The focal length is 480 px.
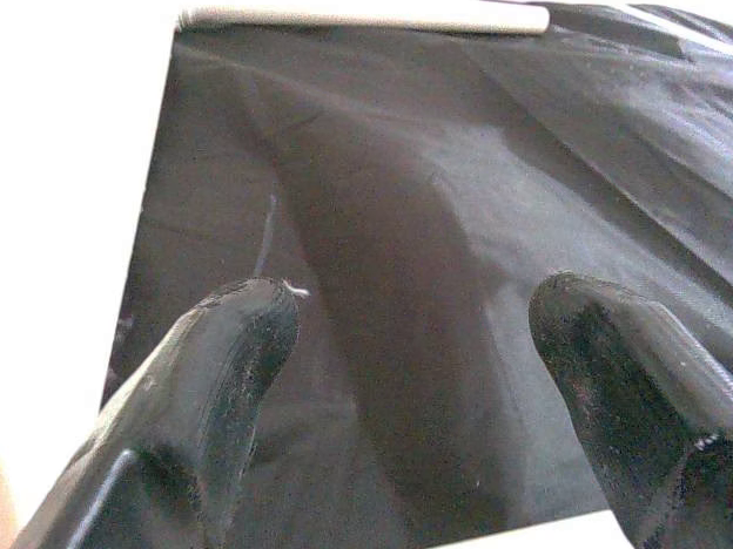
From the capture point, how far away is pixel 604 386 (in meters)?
0.076

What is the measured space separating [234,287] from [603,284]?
6.5cm

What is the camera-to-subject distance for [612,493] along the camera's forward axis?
7.4 cm

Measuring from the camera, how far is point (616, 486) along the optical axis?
7.3 cm

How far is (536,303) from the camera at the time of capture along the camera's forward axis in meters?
0.100

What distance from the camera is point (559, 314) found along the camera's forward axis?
8.9 centimetres

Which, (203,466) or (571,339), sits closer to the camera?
(203,466)

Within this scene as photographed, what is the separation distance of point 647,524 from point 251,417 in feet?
0.199

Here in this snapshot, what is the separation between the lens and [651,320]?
0.070m

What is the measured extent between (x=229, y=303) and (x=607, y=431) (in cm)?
6.4

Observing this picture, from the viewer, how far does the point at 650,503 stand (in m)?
0.066

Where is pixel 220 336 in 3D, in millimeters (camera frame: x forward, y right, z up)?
(71, -22, -9)

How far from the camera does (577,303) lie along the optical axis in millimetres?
83

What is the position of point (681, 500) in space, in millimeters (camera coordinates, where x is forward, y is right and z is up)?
(61, 41, -29)

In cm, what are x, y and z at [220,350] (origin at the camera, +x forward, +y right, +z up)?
(6.9, -2.1, -1.1)

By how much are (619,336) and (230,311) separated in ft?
0.197

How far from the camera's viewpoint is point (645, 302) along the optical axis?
7.5 centimetres

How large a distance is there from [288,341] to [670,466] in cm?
6.5

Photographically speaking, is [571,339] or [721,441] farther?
[571,339]

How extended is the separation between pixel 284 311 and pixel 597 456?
2.32 inches
